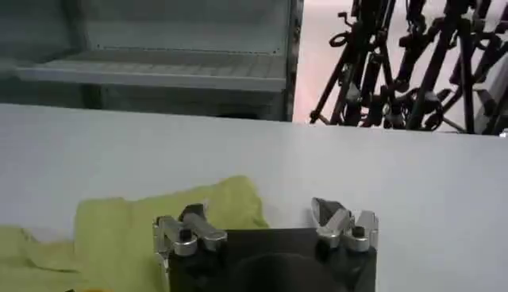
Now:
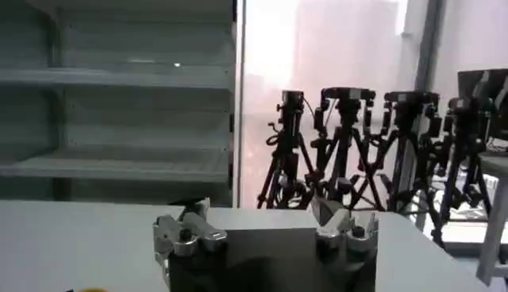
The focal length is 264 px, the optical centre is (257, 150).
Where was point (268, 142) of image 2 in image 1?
[332, 42]
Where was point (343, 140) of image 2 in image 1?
[443, 38]
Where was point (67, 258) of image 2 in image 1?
[70, 197]
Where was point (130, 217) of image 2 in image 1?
[167, 131]
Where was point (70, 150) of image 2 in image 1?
[93, 52]
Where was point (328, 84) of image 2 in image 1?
out of view
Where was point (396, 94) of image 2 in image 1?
out of view
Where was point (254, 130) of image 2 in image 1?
[313, 26]
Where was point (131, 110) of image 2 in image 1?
out of view
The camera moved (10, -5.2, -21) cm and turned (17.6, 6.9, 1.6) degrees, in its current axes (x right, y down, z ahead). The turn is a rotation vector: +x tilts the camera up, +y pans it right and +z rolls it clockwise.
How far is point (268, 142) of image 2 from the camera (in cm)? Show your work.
In image 1: (332, 42)
Lens distortion: small
Corrected for the turn = (332, 42) rotated by (-17.6, -6.9, -1.6) degrees = (293, 129)
Disparity in x = 293 − 268 = 25 px
Pixels from centre = 293 − 257 = 36 px
Depth = (focal length × move right − pixels from centre × move ahead) ÷ disparity = (264 × 10 − 36 × (-21)) ÷ 25 = (2640 − (-756)) ÷ 25 = 3396 ÷ 25 = 135.8 cm
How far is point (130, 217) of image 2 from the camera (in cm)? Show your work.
In image 1: (167, 131)
Lens distortion: small
Corrected for the turn = (167, 131) rotated by (-17.6, -6.9, -1.6) degrees = (127, 218)
Disparity in x = 127 − 130 = -3 px, too small to triangulate
Depth ≈ 53.9 cm
